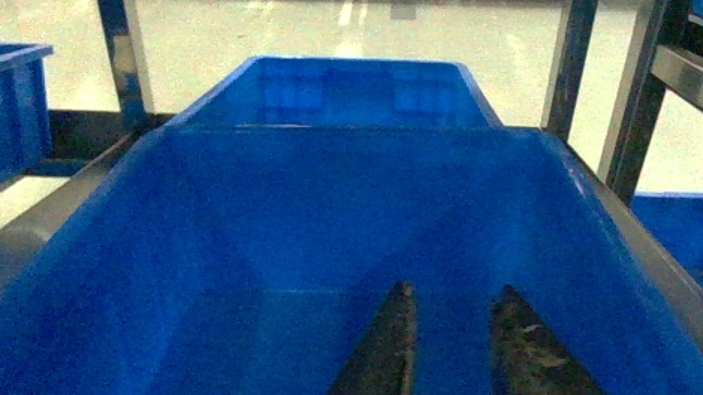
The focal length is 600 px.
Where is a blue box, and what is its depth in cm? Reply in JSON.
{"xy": [272, 90], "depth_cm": 92.8}
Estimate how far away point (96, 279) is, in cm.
36.4
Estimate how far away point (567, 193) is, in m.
0.42
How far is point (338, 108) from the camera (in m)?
0.95
